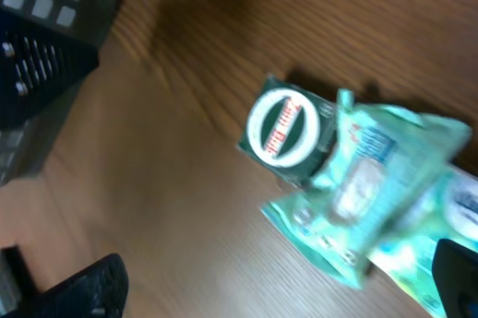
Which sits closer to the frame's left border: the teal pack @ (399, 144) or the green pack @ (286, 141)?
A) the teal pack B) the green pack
B) the green pack
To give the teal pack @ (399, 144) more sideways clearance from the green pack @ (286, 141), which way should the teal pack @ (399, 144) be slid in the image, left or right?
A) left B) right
B) right
